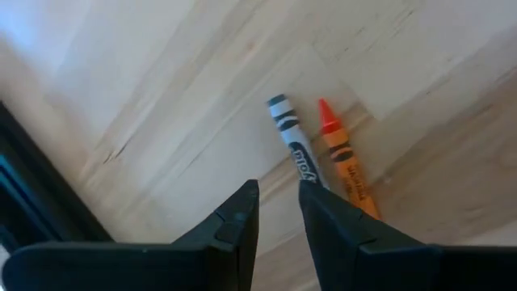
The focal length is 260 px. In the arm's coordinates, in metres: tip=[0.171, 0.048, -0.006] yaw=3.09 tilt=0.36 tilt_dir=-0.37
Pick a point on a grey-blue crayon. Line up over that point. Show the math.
Grey-blue crayon: at (305, 171)
Spot straight below the gripper: (290, 184)
Offset right in the image ≈ 0.008 m
Offset up in the image ≈ 0.009 m
Image right, in the arm's axes = (cos(yaw), sin(yaw)) = (cos(3.09), sin(3.09)) = (-0.999, 0.052)
Image up, in the arm's axes = (-sin(yaw), cos(yaw)) = (-0.052, -0.999)
Move = offset right × image right + offset up × image up = 0.008 × (-0.999, 0.052) + 0.009 × (-0.052, -0.999) = (-0.008, -0.009) m
New position = tip + move = (0.171, 0.048) + (-0.008, -0.009) = (0.163, 0.039) m
Length of the move = √((-0.008)² + (-0.009)²) = 0.012 m
Lined up before the move (within 0.02 m)? 0.012 < 0.02, so yes
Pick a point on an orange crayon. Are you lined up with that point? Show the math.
Orange crayon: at (343, 162)
Spot straight below the gripper: (290, 184)
Offset right in the image ≈ 0.022 m
Offset up in the image ≈ 0.015 m
Image right, in the arm's axes = (cos(yaw), sin(yaw)) = (cos(3.09), sin(3.09)) = (-0.999, 0.052)
Image up, in the arm's axes = (-sin(yaw), cos(yaw)) = (-0.052, -0.999)
Move = offset right × image right + offset up × image up = 0.022 × (-0.999, 0.052) + 0.015 × (-0.052, -0.999) = (-0.023, -0.014) m
New position = tip + move = (0.171, 0.048) + (-0.023, -0.014) = (0.148, 0.034) m
Length of the move = √((-0.023)² + (-0.014)²) = 0.027 m
Lined up (within 0.02 m)? 0.027 ≥ 0.02, so no
